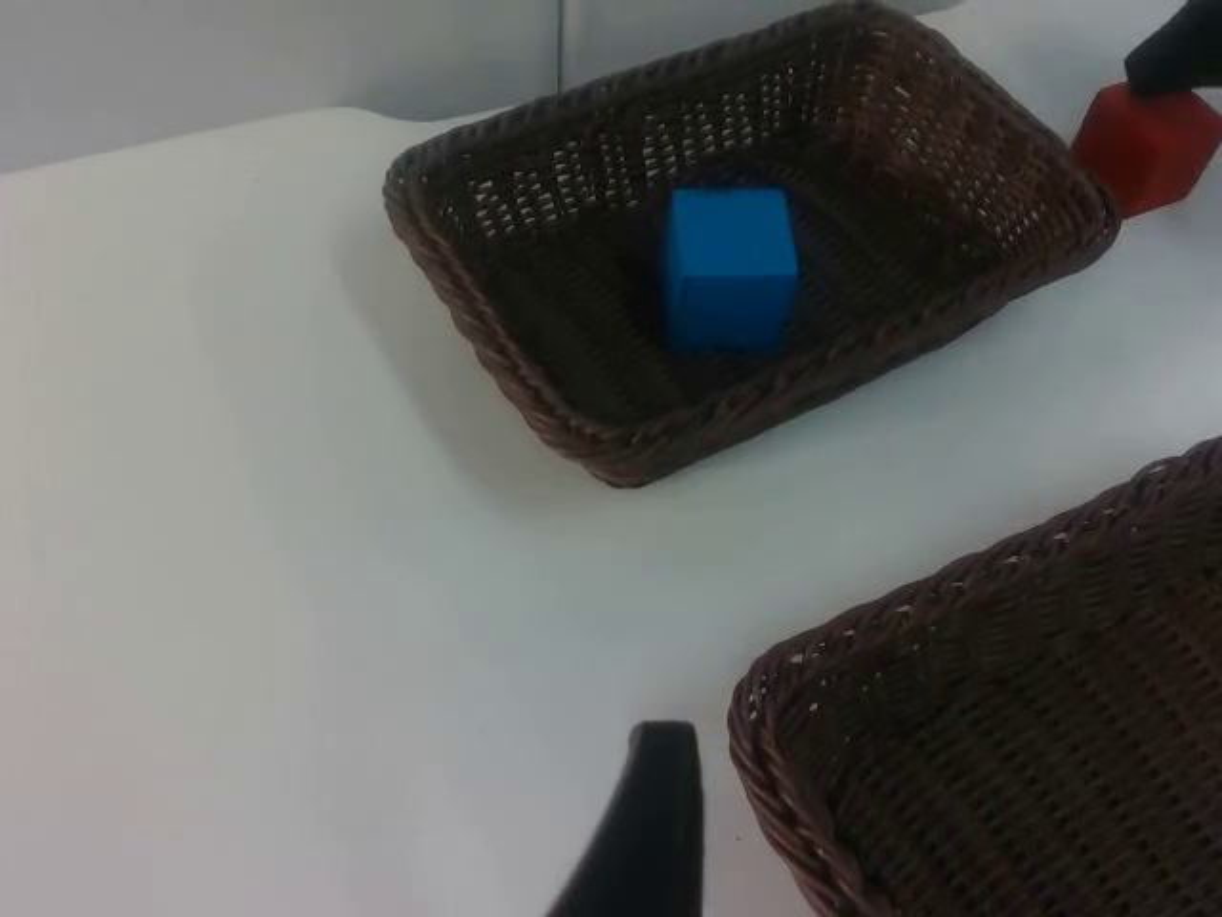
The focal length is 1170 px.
If every pixel's x were replaced by width minus x, which side would the red cube seen at (1148, 148) land on, right or left? -> left
Would a gripper starting at the left edge of the image have less or more risk of hitting the red cube seen at (1148, 148) than one at the right edge? -> less
